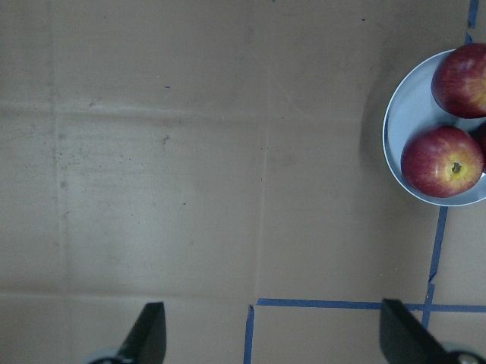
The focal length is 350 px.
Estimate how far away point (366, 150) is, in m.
0.430
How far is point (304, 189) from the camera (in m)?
0.437
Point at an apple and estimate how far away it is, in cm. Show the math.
Position in the image: (443, 158)
Edges: (428, 129), (454, 194)
Span in the image = √((454 - 428)² + (194 - 129)²) = 70 px
True span ≈ 7.5 cm
Depth = focal length × true span / span in the image = 350 × 7.5 / 70 = 37.5 cm
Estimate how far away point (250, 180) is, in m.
0.433
